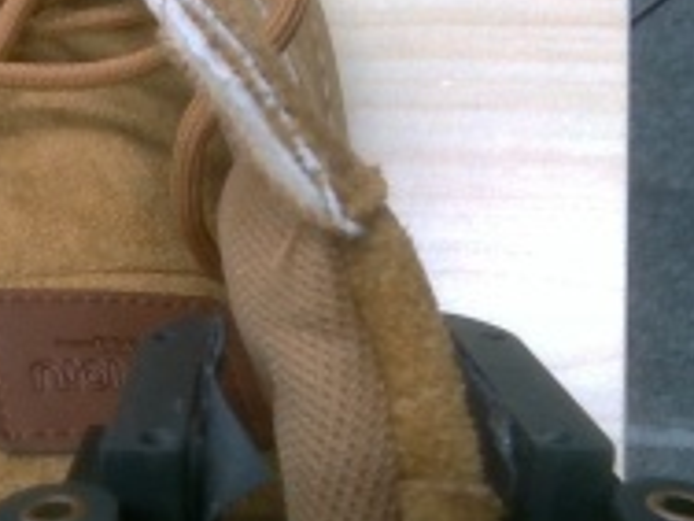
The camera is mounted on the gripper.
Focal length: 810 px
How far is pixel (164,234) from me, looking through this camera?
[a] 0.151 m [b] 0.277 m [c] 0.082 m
[a] 0.151 m

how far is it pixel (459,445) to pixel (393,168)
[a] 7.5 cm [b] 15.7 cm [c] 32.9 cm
[b] 15.7 cm

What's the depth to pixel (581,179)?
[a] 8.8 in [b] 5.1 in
[a] 8.8 in

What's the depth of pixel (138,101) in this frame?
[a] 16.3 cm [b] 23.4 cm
[a] 16.3 cm

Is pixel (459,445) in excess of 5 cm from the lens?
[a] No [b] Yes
[b] Yes

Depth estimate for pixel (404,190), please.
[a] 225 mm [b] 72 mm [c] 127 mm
[a] 225 mm

